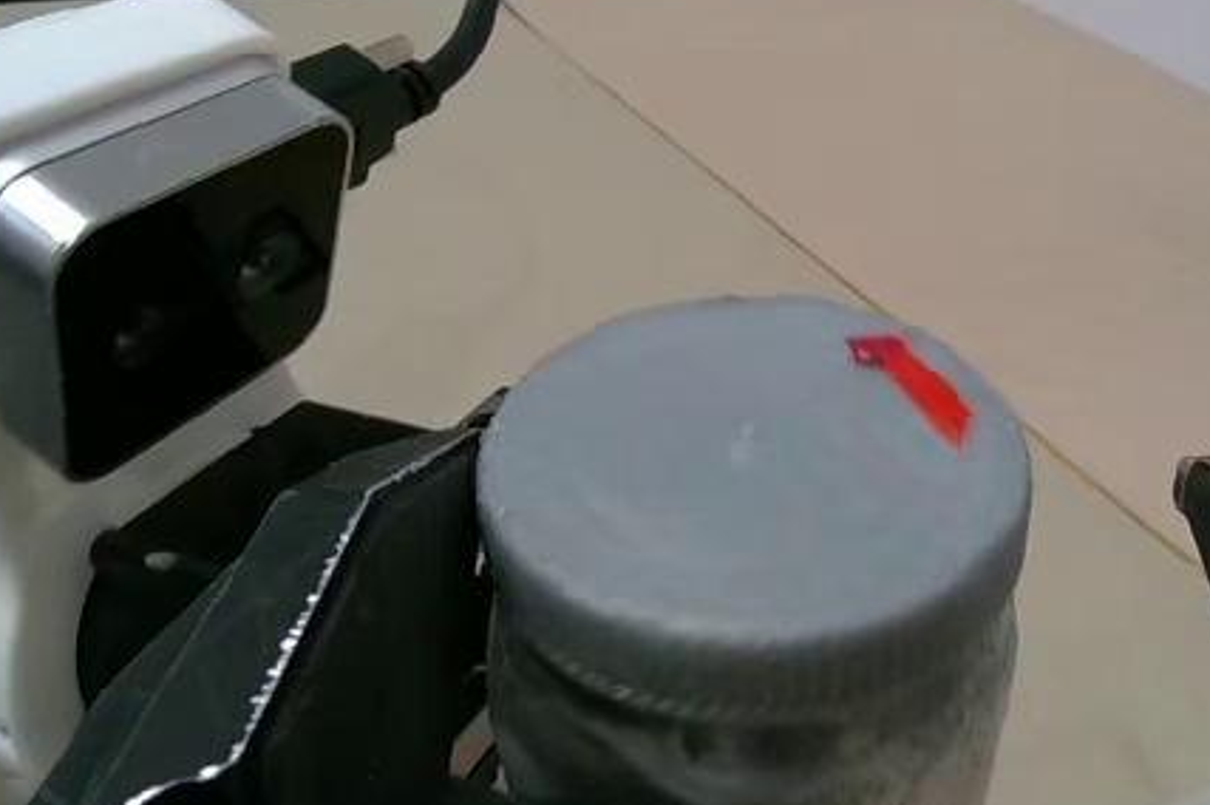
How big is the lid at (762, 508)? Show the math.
Physical size ≈ 4.5 cm
Edge pixels: (480, 508), (1027, 508)
Size in the image = 1027 - 480 = 547 px
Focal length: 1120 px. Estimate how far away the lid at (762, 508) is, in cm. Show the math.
Distance = focal length * physical size / size in the image = 1120 * 4.5 / 547 = 9.2 cm
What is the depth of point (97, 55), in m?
0.12
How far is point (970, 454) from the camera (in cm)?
9.8
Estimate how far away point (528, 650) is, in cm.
8.7
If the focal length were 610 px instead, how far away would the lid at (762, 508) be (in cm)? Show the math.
Distance = focal length * physical size / size in the image = 610 * 4.5 / 547 = 5.0 cm
